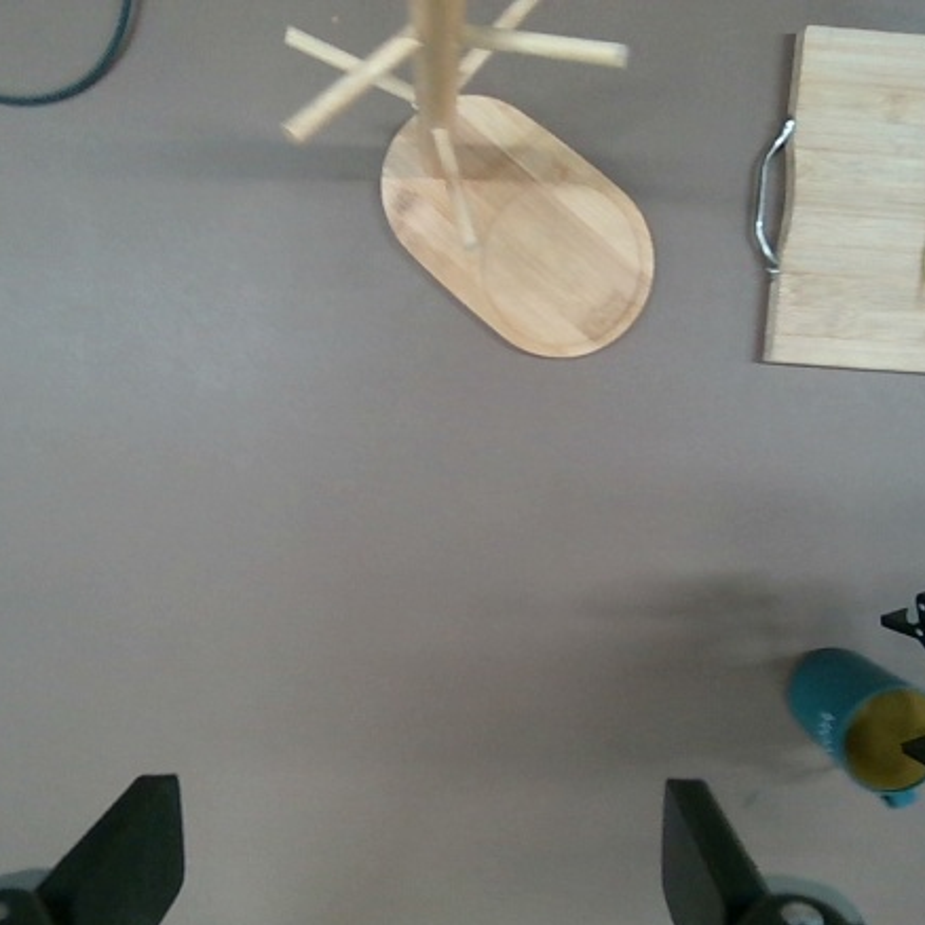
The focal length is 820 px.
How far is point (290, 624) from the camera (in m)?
0.645
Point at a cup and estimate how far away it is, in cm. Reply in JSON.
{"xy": [850, 702], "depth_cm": 57.8}
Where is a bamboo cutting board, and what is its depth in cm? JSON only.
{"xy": [850, 305], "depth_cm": 61.2}
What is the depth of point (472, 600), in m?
0.649
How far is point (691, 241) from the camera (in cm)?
61.7
